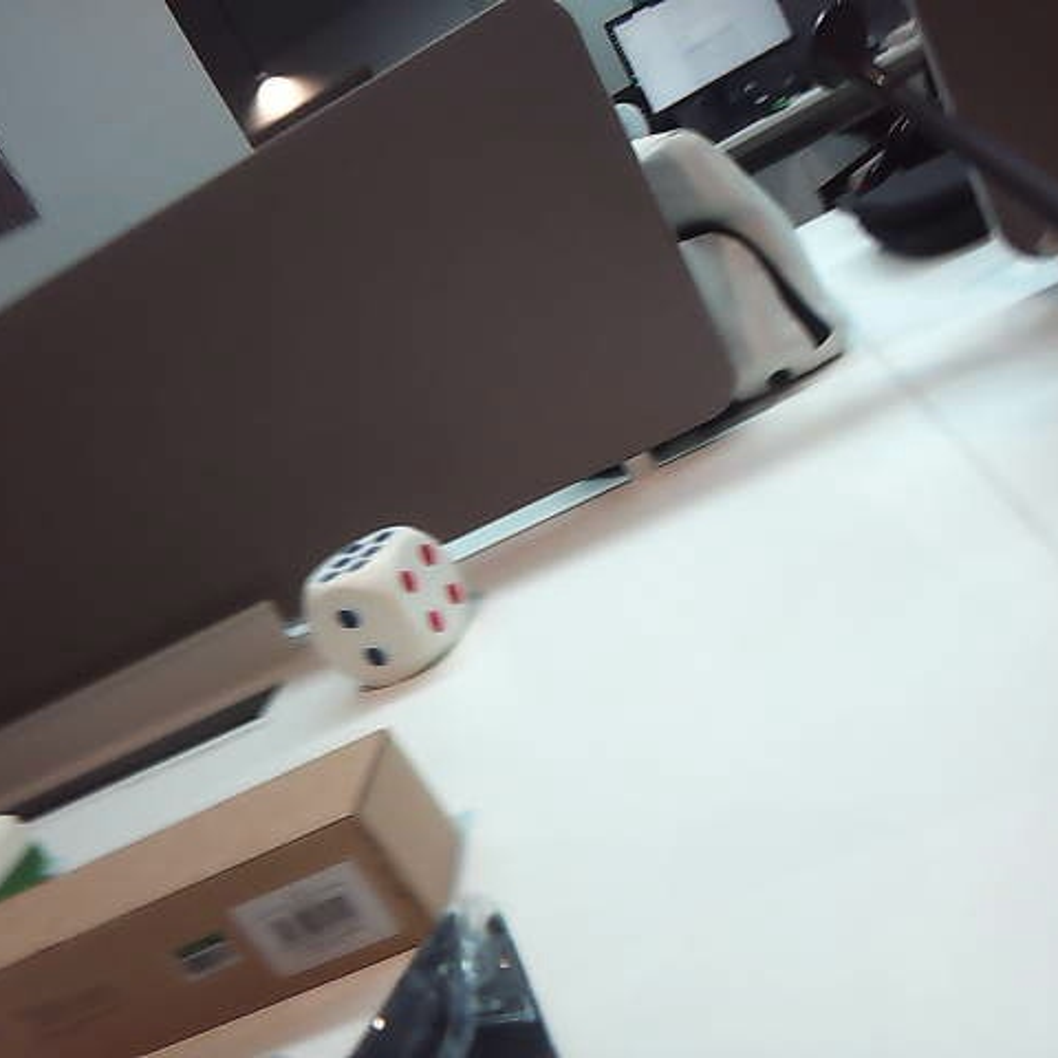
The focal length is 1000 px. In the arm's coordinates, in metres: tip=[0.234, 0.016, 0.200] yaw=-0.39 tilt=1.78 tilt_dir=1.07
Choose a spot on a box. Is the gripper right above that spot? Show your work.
Box: at (181, 913)
Where the gripper would land: below the picture
Offset right in the picture ~ -0.237 m
Offset up in the picture ~ 0.267 m
Picture right, in the arm's axes = (cos(yaw), sin(yaw)) = (cos(-0.39), sin(-0.39)) = (0.925, -0.380)
Picture up, in the arm's axes = (-sin(yaw), cos(yaw)) = (0.380, 0.925)
Move = offset right * picture right + offset up * picture up = -0.237 * (0.925, -0.380) + 0.267 * (0.380, 0.925) = (-0.118, 0.337) m
Target = tip + move = (0.234, 0.016) + (-0.118, 0.337) = (0.116, 0.353) m
Length of the move = sqrt((-0.118)**2 + 0.337**2) = 0.357 m
Lined up (within 0.02 m)? 0.357 >= 0.02, so no
